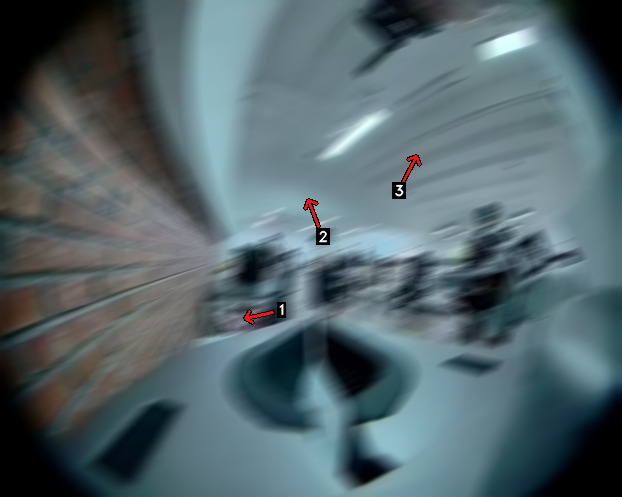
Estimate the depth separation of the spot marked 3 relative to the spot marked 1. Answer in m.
1.60 metres
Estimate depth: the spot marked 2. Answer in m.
3.22 metres
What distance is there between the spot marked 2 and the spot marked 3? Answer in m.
2.77 metres
